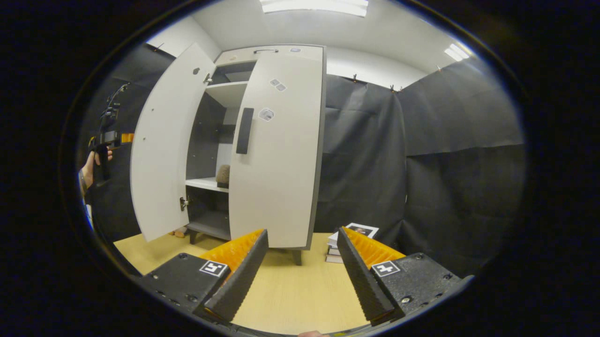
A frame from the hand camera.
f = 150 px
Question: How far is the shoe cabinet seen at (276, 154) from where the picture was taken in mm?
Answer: ~437 mm

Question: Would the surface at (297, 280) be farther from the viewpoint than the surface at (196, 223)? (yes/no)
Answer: no

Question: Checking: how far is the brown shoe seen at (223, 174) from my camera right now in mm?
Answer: ~429 mm

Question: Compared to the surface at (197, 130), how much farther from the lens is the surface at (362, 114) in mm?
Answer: ~476 mm

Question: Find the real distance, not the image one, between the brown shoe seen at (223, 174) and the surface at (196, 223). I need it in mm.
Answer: ~292 mm

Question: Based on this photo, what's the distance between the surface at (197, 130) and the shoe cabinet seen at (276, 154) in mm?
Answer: ~396 mm

